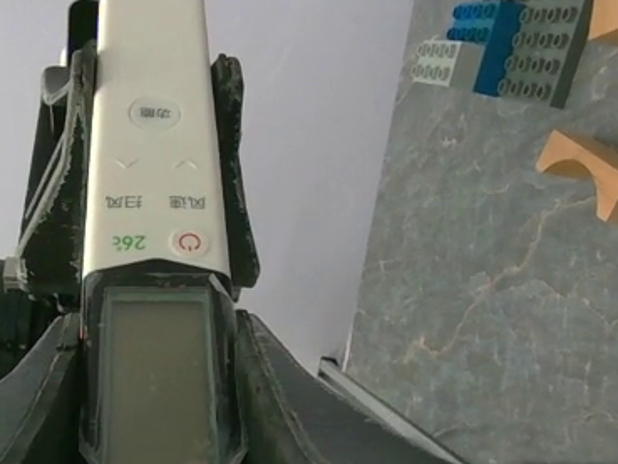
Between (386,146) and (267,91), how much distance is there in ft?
0.460

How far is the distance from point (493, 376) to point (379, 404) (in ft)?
0.532

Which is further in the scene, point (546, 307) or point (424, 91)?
point (424, 91)

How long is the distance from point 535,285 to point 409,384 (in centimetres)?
16.9

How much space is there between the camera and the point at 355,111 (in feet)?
2.564

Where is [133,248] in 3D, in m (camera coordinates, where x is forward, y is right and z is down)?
(0.139, -0.035, 0.003)

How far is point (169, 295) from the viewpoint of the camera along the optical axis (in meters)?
0.134

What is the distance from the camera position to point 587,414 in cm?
41.8

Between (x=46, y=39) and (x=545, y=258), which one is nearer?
(x=545, y=258)

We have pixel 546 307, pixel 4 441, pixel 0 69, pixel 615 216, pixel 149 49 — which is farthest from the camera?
pixel 0 69

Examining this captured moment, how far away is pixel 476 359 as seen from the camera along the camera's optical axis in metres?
0.526

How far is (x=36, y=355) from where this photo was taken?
11.1 cm

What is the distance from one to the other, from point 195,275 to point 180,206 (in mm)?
18

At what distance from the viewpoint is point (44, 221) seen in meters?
0.197

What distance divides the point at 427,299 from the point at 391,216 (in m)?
0.121

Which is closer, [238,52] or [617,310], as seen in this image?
[617,310]

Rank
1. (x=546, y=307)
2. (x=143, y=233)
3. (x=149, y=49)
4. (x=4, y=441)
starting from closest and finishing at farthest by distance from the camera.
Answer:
(x=4, y=441) < (x=143, y=233) < (x=149, y=49) < (x=546, y=307)

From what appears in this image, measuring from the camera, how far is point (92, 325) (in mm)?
127

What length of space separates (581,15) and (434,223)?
0.200 m

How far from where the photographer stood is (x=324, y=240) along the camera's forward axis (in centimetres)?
78.4

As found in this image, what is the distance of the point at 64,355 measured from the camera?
11.2cm

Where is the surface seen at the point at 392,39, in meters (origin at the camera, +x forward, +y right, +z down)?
(0.786, 0.082, -0.200)

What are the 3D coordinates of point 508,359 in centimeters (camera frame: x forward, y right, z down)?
(49.4, 12.4, 8.2)
